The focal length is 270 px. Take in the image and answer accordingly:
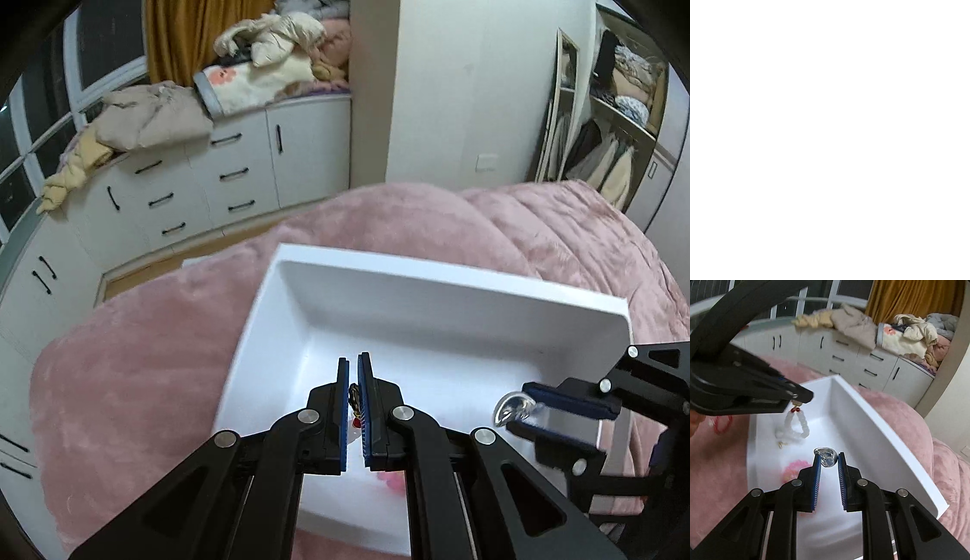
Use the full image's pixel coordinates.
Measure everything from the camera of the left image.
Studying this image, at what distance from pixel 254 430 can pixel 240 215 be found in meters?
1.190

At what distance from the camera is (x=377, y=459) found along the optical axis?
67 mm

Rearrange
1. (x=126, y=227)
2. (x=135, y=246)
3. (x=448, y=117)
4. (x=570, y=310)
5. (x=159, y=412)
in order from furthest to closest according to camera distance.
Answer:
1. (x=135, y=246)
2. (x=126, y=227)
3. (x=448, y=117)
4. (x=159, y=412)
5. (x=570, y=310)

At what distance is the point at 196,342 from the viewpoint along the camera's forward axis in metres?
0.235

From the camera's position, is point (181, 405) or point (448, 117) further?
point (448, 117)

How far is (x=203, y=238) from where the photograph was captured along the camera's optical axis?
3.820 ft

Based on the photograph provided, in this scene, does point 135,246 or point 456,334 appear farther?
point 135,246

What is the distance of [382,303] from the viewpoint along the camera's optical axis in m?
0.202

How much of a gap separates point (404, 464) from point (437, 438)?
1.3 cm

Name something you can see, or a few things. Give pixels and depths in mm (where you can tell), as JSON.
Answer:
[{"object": "pink blanket", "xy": [129, 366], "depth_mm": 207}, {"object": "white tray", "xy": [452, 302], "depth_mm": 172}, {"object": "open wardrobe", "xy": [604, 120]}]

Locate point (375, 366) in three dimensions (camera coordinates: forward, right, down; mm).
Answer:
(240, 26, 65)

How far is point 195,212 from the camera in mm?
1037

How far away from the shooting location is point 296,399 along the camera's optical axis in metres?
0.232

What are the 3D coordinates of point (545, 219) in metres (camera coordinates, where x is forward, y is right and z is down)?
(0.431, 0.426, -0.164)

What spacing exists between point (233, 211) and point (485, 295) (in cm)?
122.6

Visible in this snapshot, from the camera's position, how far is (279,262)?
0.618 ft

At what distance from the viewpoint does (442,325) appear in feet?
0.685

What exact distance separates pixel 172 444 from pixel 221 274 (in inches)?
7.60
